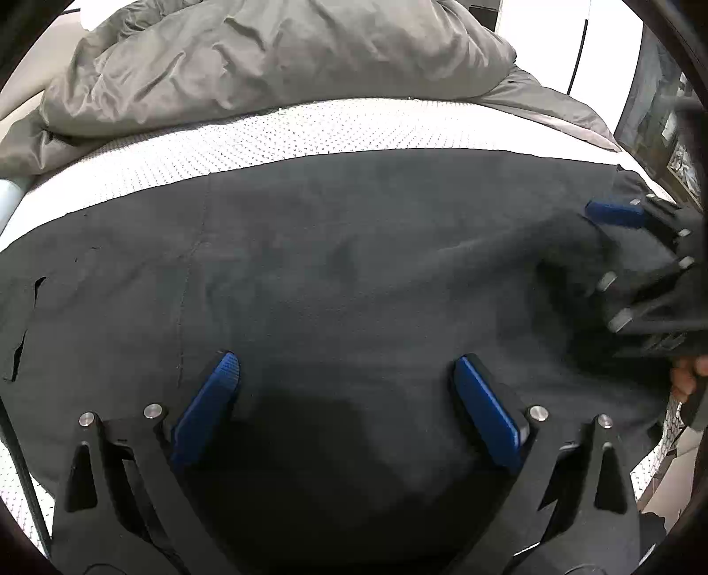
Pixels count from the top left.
The surface at (536,149) lies at roughly 30cm from the camera.
From the surface at (222,69) to the surface at (158,110) it is 11cm.
The Euclidean distance from the surface at (536,149) to the surface at (255,226) measures 40cm.
The distance from the camera to the surface at (158,110) is 27cm.
The camera sees the surface at (222,69) at a depth of 26cm.
The image puts the surface at (255,226) at a depth of 15cm.
The surface at (290,427) sits 9cm from the camera.
